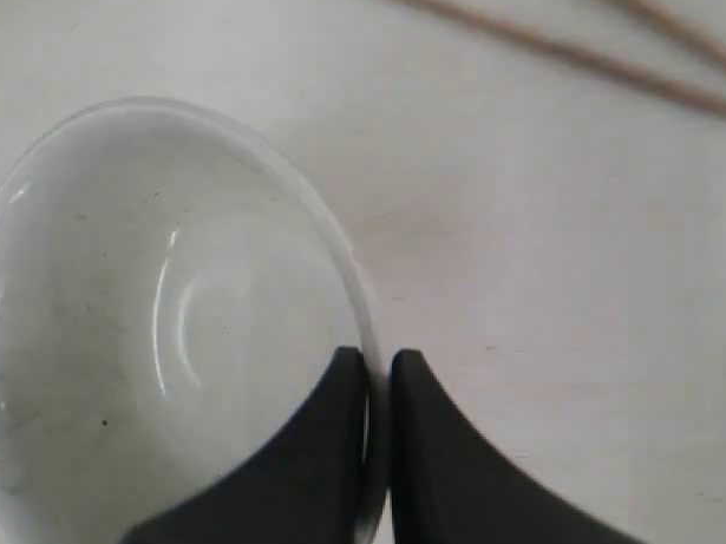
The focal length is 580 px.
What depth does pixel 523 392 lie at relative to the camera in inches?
10.48

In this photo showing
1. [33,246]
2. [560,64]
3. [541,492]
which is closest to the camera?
[541,492]

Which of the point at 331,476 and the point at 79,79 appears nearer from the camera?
the point at 331,476

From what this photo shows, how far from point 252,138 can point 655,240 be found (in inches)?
6.88

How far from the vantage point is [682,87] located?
0.232m

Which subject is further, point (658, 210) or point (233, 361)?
point (658, 210)

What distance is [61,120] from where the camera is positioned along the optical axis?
0.261 m

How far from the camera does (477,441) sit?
3.30 inches

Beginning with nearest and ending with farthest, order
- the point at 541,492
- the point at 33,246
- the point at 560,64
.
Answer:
the point at 541,492, the point at 33,246, the point at 560,64

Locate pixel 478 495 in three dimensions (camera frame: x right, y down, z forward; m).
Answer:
(0.013, 0.025, 0.068)

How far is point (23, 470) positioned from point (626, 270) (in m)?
0.226

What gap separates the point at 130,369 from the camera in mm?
170

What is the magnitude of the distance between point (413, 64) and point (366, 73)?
0.79 inches

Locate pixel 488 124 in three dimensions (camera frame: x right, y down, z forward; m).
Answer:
(0.053, -0.062, 0.243)

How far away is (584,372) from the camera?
26.1cm

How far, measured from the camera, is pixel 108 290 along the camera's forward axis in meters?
0.165

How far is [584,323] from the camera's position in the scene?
0.256m

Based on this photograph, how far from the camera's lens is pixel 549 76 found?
23.6 cm

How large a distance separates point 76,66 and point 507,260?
20.7cm

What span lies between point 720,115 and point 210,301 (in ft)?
0.691

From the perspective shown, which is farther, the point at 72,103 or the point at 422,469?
the point at 72,103

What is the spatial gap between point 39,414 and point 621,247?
22.0cm

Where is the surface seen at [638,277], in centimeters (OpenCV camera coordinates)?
(11.7, 0.2, 24.9)
